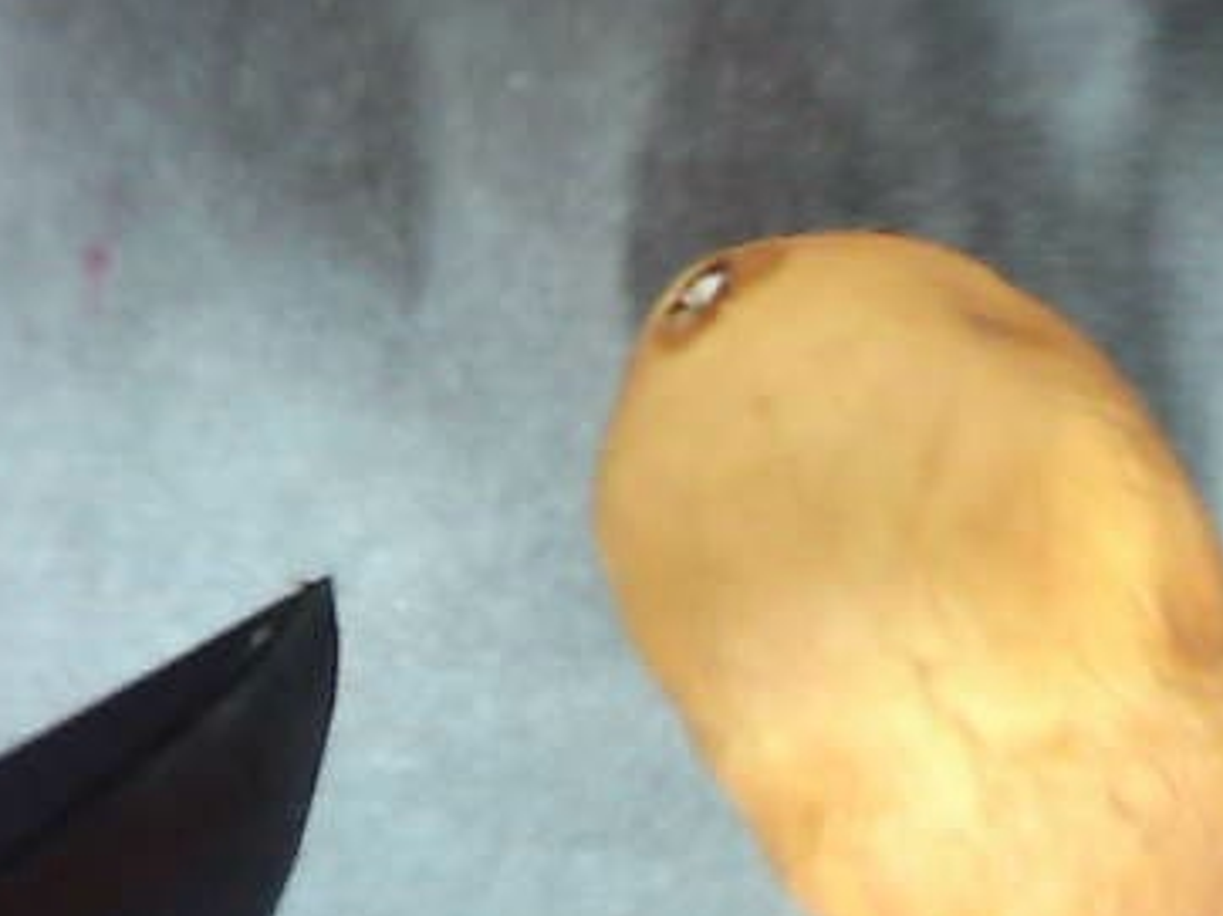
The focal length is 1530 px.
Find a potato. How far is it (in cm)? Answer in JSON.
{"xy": [924, 583], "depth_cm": 12.9}
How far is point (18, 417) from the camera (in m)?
0.163
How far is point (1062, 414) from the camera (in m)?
0.137
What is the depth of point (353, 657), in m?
0.176
